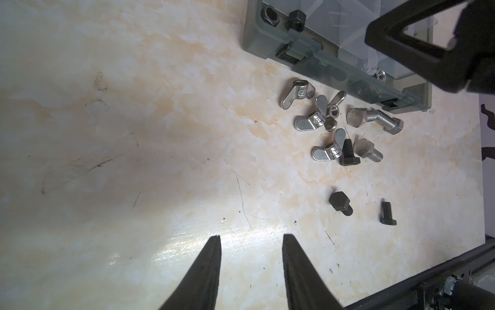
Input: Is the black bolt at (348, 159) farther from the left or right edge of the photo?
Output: left
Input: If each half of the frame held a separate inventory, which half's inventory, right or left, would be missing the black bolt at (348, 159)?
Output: left
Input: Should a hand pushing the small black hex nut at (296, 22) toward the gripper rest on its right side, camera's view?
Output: yes
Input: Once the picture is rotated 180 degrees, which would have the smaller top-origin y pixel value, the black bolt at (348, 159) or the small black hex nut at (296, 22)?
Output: the black bolt
